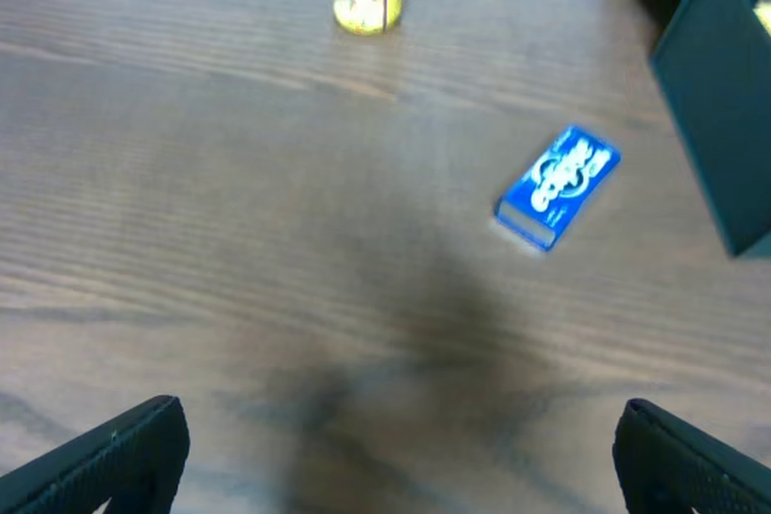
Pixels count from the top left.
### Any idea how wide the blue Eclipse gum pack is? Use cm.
3.4

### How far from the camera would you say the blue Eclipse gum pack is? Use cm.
25.7

